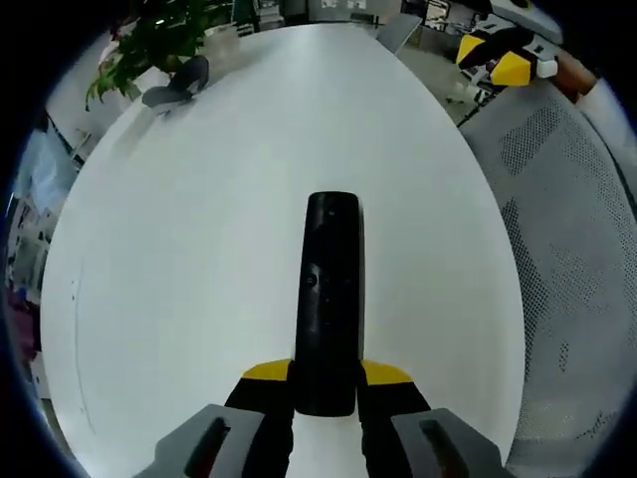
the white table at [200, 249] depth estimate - 157 millimeters
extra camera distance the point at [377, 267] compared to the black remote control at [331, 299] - 29 millimeters
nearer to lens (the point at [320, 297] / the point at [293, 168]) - the point at [320, 297]
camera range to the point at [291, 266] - 151 millimeters
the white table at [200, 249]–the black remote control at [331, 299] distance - 122 millimeters
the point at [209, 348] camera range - 131 millimeters
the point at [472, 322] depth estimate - 132 millimeters
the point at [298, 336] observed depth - 117 millimeters
